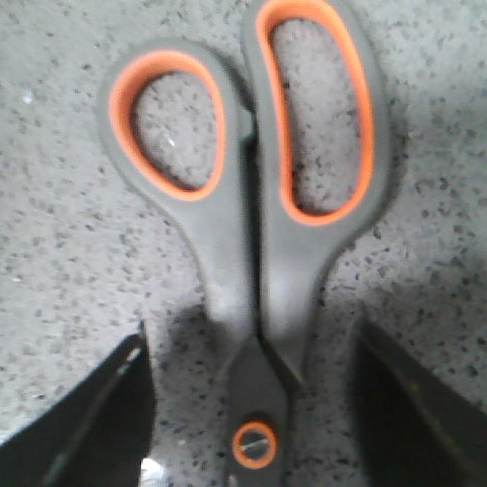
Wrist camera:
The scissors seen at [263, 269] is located 2.6 centimeters from the end effector's fingertips.
